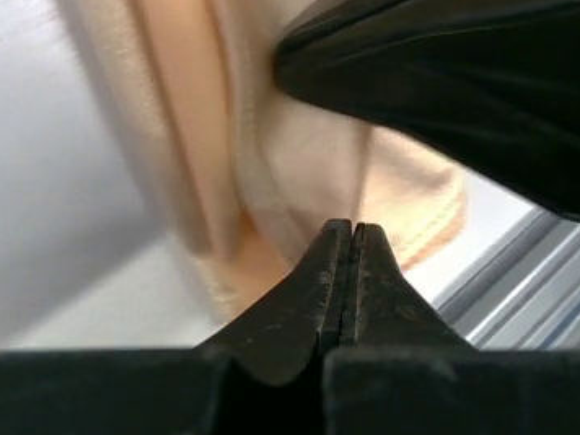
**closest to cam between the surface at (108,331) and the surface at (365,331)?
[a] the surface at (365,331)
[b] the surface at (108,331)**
[a] the surface at (365,331)

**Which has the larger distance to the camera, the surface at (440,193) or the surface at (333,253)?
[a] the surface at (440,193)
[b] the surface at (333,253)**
[a] the surface at (440,193)

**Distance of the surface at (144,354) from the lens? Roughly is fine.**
4 cm

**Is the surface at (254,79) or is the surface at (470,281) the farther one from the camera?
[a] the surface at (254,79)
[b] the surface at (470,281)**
[b] the surface at (470,281)

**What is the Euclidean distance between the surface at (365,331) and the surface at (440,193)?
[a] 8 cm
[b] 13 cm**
[b] 13 cm

